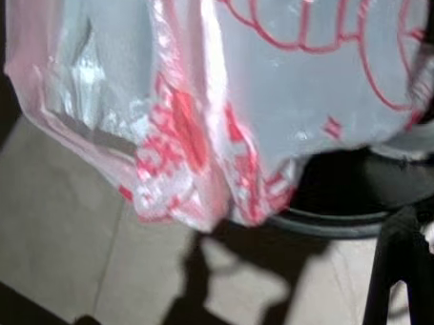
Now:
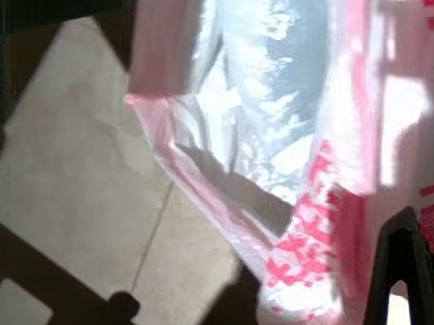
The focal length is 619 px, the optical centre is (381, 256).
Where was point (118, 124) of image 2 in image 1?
[71, 168]
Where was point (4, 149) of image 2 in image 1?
out of view
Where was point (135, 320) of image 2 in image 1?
out of view
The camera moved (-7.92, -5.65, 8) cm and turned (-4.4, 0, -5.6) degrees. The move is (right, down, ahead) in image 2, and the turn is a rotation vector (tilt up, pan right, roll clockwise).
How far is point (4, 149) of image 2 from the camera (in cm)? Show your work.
Match in image 1: out of view, so can't triangulate
Depth by eye ≈ 63.2 cm
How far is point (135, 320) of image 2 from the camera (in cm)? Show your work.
Match in image 1: out of view, so can't triangulate
Depth by eye ≈ 64.6 cm
